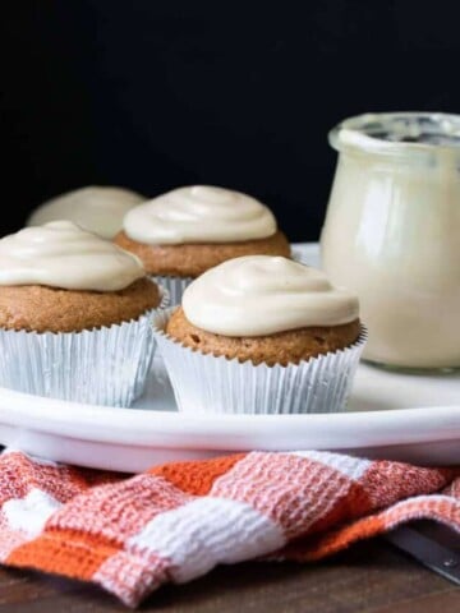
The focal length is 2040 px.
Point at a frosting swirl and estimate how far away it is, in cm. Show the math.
Location: (265, 298)
Endpoints: (183, 296), (357, 299)
Size in pixels = √((357 - 183)² + (299 - 296)²) = 174 px
Real size ≈ 5.9 cm
Distance = focal length · real size / size in pixels = 2040 · 5.9 / 174 = 69.2 cm
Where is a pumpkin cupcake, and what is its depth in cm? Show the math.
Location: (261, 340)
Endpoints: (159, 342), (363, 337)
Size in pixels = √((363 - 159)² + (342 - 337)²) = 204 px
Real size ≈ 7.0 cm
Distance = focal length · real size / size in pixels = 2040 · 7.0 / 204 = 70.0 cm
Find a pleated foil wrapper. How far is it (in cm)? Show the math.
Location: (256, 381)
Endpoints: (169, 373), (350, 386)
Size in pixels = √((350 - 169)² + (386 - 373)²) = 181 px
Real size ≈ 6.3 cm
Distance = focal length · real size / size in pixels = 2040 · 6.3 / 181 = 71.0 cm
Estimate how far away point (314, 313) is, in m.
0.690
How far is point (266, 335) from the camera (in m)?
0.689
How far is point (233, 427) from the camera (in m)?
0.664
